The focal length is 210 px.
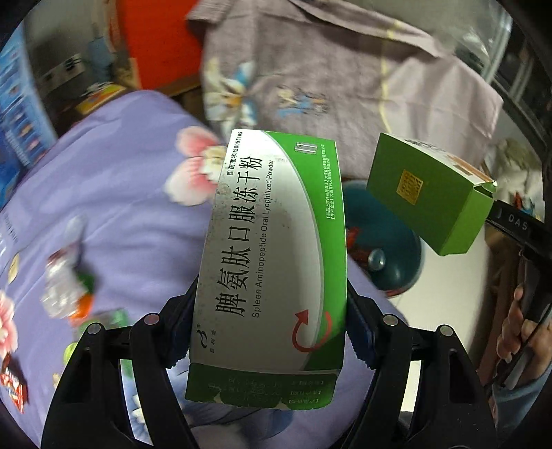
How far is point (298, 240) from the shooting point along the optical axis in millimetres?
100

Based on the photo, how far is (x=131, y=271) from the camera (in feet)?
0.667

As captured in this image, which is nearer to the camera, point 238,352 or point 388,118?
point 238,352

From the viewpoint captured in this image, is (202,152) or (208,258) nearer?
(208,258)

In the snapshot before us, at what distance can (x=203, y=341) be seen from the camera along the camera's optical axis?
7.7 centimetres

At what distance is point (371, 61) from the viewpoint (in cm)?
42.6

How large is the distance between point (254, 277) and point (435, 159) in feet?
0.476

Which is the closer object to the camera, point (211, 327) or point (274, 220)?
point (211, 327)

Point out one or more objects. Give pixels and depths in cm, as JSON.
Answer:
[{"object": "purple flowered cloth", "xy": [104, 207], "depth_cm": 23.5}, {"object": "teal bin", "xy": [386, 248], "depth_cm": 44.5}]

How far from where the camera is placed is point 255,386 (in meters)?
0.070

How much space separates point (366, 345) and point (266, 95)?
0.530m

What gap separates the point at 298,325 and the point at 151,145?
1.042 ft

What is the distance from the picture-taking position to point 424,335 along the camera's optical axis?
0.062 metres

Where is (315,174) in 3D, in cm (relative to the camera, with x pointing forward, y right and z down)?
(11.7, 2.6, -2.8)

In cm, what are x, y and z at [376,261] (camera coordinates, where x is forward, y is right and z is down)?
(44.4, 24.9, 8.7)

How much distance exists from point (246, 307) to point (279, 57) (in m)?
0.580

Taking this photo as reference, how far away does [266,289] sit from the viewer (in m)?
0.089

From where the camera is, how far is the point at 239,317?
8.3 centimetres
